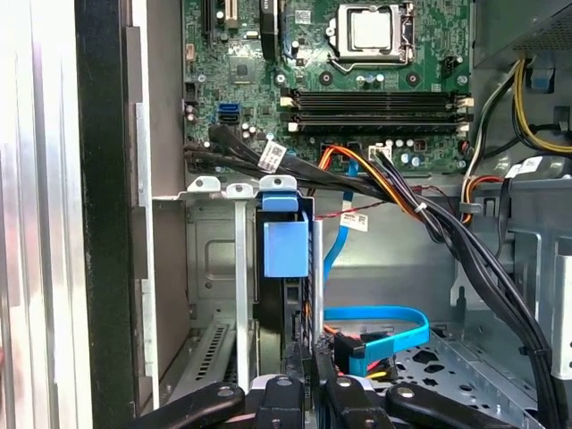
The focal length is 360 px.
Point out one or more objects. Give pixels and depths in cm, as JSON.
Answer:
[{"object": "green motherboard", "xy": [357, 80], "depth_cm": 29.9}]

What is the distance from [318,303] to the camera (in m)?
0.179

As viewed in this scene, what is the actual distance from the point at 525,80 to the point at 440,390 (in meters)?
0.275

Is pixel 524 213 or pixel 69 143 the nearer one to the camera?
pixel 524 213

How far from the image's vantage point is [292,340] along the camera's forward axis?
17.4 cm

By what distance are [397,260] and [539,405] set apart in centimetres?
15.4

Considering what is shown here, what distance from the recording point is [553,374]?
172 mm

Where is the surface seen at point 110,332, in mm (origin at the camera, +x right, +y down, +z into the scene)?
(-74, 48, 150)

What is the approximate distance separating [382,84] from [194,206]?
195mm

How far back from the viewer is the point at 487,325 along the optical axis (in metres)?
0.287

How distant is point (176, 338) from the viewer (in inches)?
10.25

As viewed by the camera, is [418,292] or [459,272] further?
[418,292]

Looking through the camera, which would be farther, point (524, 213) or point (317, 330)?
point (524, 213)

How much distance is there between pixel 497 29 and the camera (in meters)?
0.279

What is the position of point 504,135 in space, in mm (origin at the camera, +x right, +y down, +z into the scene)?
(197, -75, 314)

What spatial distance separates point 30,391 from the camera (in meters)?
0.329

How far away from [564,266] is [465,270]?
0.191 ft

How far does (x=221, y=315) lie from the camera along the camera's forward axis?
322 millimetres
